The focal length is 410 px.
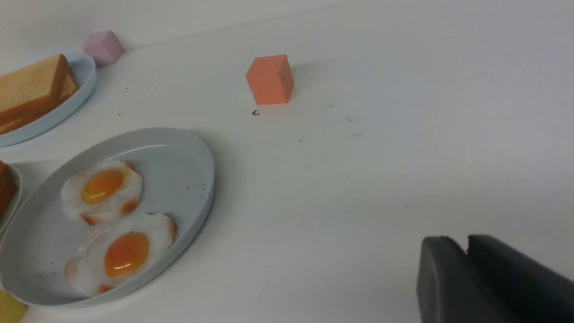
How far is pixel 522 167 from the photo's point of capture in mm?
292

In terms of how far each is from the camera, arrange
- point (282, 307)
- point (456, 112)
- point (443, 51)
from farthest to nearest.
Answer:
point (443, 51) → point (456, 112) → point (282, 307)

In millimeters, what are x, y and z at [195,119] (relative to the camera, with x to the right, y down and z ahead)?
(-108, -54, 440)

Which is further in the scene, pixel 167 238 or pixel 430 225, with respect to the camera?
pixel 167 238

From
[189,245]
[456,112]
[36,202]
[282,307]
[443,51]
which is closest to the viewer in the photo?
[282,307]

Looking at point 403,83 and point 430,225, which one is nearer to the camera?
point 430,225

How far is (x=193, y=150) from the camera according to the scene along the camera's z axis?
0.388 meters

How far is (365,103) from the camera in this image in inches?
15.26

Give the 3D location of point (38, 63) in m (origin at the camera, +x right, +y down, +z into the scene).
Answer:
(-0.352, -0.144, 0.559)

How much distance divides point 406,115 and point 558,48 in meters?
0.155

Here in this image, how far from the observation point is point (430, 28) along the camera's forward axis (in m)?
0.450

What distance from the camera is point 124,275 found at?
304 mm

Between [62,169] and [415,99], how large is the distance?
34.6 cm

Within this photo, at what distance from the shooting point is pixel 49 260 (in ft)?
1.122

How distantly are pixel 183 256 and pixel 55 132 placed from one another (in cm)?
29.4

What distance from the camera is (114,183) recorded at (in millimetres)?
379

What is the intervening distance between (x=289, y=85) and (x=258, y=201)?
14.7 centimetres

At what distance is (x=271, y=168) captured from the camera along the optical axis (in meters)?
0.357

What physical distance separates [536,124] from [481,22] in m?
0.167

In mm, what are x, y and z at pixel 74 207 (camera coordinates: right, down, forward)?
(-201, 35, 372)

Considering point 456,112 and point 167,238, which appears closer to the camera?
point 167,238

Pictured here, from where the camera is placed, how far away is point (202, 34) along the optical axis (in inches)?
23.10

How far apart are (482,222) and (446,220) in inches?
0.87
